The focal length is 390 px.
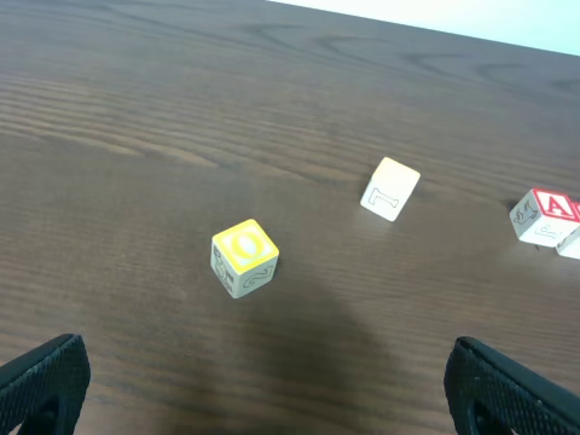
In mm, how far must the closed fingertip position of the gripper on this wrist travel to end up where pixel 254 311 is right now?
142

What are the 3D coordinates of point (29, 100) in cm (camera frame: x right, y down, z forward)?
(-22.2, -9.9, 31.7)

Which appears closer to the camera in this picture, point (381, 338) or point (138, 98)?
point (381, 338)

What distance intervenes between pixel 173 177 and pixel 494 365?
0.26 meters

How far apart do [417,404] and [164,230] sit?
0.606ft

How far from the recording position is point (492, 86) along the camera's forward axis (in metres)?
0.49

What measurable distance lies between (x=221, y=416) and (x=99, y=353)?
7.2 centimetres

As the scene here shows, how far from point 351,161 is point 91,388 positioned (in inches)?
10.02

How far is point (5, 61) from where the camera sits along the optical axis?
1.139 feet

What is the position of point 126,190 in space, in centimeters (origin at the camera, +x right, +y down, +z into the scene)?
(-11.8, -2.0, 27.5)

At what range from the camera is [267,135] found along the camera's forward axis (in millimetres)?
345

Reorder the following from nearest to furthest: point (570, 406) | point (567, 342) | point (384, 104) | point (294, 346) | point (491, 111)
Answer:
1. point (570, 406)
2. point (294, 346)
3. point (567, 342)
4. point (384, 104)
5. point (491, 111)

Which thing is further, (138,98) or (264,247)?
(138,98)

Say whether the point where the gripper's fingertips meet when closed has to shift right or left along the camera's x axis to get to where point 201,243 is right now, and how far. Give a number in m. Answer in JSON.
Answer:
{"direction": "left", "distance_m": 0.052}

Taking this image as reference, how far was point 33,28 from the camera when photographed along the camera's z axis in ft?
1.28

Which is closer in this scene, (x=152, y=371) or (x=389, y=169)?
(x=152, y=371)

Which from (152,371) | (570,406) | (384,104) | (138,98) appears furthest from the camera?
(384,104)

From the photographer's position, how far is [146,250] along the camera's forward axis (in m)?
0.25

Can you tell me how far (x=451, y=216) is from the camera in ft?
1.05

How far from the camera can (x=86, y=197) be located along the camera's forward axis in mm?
264

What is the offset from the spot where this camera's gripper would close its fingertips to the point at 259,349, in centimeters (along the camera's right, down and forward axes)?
(-1.0, 4.1, 12.5)

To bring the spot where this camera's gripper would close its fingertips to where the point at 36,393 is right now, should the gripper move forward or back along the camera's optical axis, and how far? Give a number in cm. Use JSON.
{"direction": "back", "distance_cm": 2.3}

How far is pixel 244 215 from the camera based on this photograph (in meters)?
0.28

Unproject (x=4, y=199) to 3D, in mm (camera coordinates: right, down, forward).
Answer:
(-192, -12, 249)

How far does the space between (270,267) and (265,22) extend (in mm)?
380

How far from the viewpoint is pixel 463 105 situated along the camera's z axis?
442mm

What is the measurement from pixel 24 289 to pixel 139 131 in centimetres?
15.7
